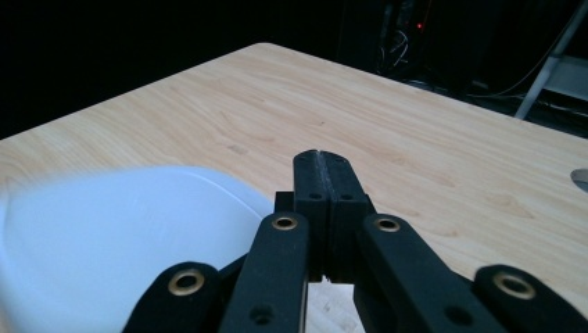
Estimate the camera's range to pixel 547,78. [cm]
129.7
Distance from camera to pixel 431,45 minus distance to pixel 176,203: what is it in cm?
117.4
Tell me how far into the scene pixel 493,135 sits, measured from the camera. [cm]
36.6
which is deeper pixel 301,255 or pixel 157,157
pixel 157,157
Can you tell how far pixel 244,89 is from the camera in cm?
45.2
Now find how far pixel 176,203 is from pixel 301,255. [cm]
23.9
